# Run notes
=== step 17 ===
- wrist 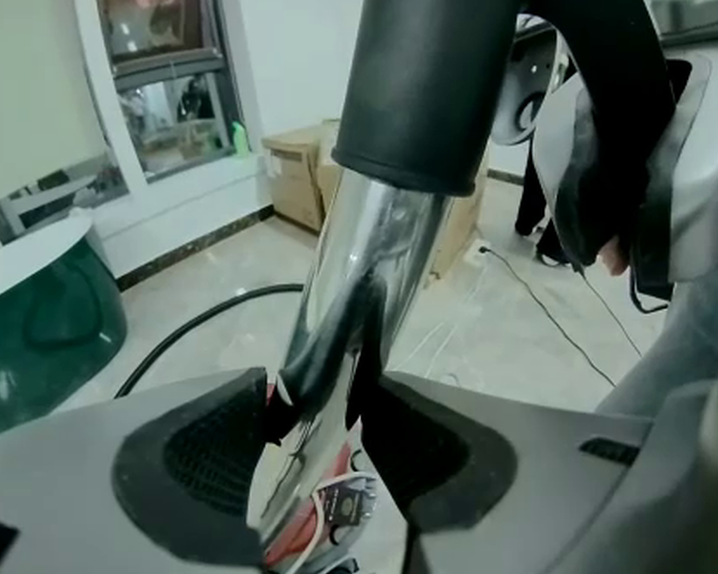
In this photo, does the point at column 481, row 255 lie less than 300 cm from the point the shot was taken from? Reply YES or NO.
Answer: YES
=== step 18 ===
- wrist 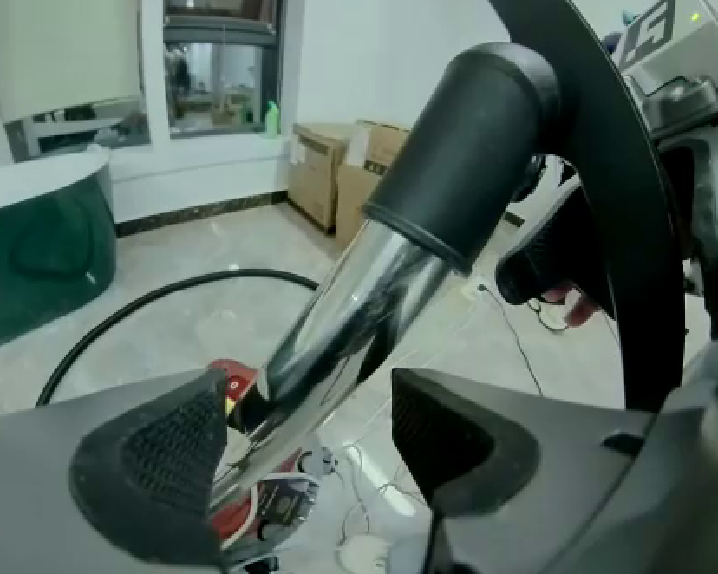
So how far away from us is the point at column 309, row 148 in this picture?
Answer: 121.9 cm
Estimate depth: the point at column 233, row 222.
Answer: 136.4 cm
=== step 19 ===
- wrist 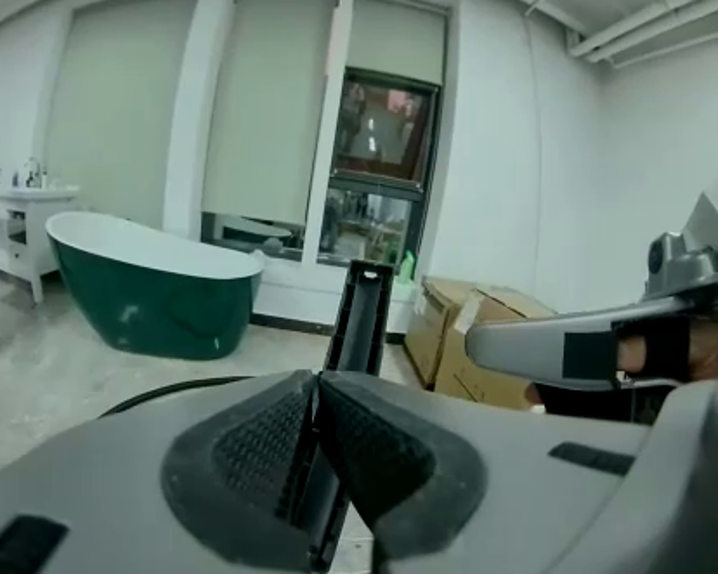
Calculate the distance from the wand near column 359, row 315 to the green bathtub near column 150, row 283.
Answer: 116.2 cm
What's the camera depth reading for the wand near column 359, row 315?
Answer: 23.7 cm
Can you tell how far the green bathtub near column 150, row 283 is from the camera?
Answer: 94.6 cm
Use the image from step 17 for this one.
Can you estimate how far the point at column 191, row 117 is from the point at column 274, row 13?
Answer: 82.7 cm
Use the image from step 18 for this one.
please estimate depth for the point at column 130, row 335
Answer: 72.7 cm
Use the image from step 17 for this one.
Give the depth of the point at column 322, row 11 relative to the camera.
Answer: 115.6 cm
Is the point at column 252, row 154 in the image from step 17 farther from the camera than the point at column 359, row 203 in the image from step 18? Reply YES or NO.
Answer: YES
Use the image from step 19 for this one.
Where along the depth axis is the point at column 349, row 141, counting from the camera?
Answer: 169.4 cm
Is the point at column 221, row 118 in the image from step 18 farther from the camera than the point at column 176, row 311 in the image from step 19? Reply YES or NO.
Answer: YES
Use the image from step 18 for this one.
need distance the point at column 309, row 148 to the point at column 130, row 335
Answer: 118.6 cm
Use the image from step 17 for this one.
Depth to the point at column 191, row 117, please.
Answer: 116.3 cm
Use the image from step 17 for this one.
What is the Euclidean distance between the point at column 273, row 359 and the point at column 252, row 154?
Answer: 126.3 cm
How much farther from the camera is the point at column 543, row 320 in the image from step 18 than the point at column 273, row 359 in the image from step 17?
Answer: 35.3 cm
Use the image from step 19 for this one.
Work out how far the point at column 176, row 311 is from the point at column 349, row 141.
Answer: 156.7 cm
